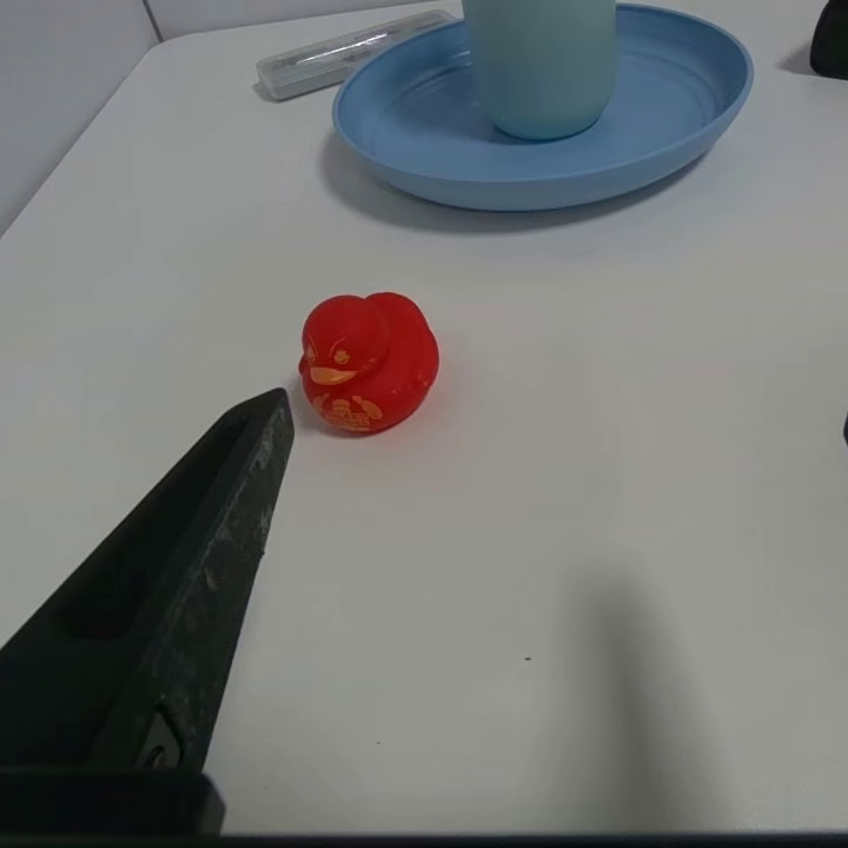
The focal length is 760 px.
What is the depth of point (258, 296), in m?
0.31
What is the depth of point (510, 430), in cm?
24.3
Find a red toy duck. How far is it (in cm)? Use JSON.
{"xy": [369, 366], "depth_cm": 23.3}
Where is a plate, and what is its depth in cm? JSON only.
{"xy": [416, 127], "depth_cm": 39.2}
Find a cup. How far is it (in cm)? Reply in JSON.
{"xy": [541, 39], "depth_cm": 32.6}
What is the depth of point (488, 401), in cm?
25.4
